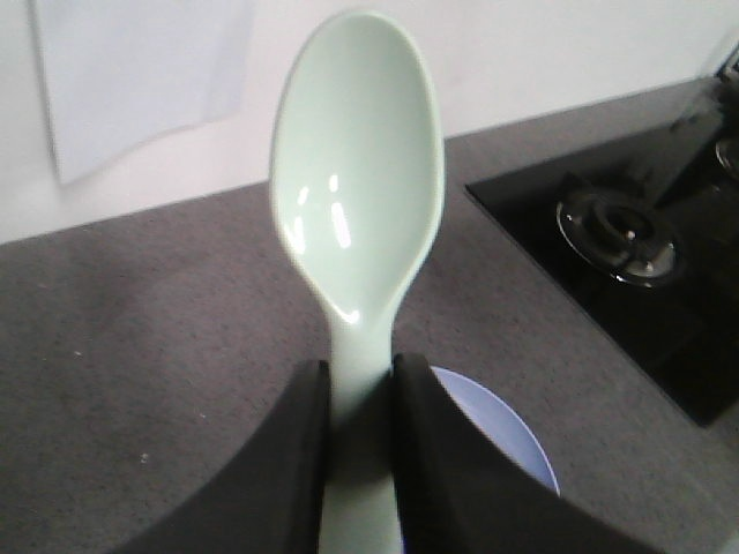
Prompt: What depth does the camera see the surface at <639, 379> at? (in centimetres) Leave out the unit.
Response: 62.1

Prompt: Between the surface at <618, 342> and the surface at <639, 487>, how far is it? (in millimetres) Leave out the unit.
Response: 165

